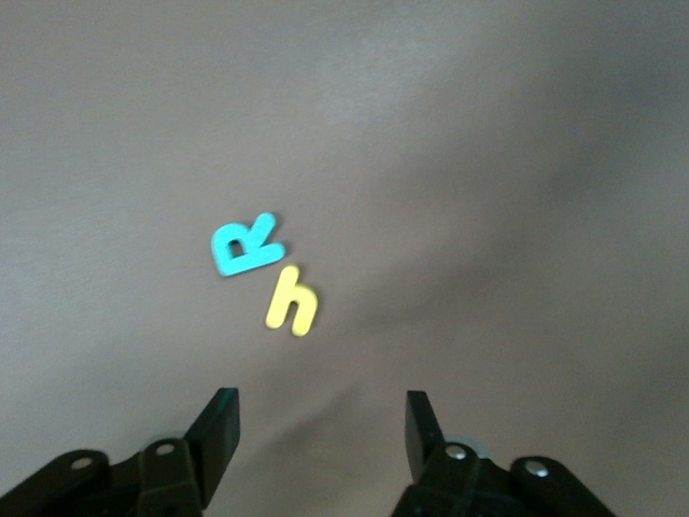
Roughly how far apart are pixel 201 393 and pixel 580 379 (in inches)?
8.71

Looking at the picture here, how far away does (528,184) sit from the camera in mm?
233

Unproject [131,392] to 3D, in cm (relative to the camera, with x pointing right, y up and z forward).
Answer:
(-11.4, -6.9, 21.9)

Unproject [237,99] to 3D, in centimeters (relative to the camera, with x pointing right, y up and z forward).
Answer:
(-5.6, 8.2, 21.0)

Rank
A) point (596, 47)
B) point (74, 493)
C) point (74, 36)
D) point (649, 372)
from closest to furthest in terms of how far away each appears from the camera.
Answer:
1. point (74, 493)
2. point (74, 36)
3. point (596, 47)
4. point (649, 372)

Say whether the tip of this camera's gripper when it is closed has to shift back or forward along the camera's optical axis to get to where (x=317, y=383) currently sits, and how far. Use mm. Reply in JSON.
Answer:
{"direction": "forward", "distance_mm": 67}

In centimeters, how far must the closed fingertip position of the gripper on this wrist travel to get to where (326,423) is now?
7.5

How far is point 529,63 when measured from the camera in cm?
22.6

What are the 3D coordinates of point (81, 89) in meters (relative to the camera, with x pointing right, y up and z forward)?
(-0.129, 0.084, 0.200)

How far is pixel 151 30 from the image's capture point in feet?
0.66

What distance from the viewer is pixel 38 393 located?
214 millimetres

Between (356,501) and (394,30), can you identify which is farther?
(356,501)

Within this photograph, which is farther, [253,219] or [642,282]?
[642,282]

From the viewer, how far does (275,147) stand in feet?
0.70

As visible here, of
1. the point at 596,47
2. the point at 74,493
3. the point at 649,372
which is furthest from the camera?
the point at 649,372

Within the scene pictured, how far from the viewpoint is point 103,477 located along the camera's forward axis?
10.4 centimetres

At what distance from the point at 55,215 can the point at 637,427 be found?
35.4 cm

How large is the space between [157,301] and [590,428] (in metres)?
0.26

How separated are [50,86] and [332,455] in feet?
0.78

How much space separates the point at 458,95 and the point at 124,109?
17.1 cm

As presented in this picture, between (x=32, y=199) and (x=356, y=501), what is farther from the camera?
(x=356, y=501)

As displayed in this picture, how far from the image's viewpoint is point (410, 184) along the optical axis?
225 millimetres

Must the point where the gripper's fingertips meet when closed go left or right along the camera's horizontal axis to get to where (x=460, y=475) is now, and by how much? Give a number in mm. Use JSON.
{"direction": "right", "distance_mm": 38}

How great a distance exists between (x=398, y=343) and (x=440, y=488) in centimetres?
14.2

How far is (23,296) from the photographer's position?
208 mm

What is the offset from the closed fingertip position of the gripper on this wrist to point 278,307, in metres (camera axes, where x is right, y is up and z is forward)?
(-0.026, 0.039, 0.054)

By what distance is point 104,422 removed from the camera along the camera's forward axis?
0.22m
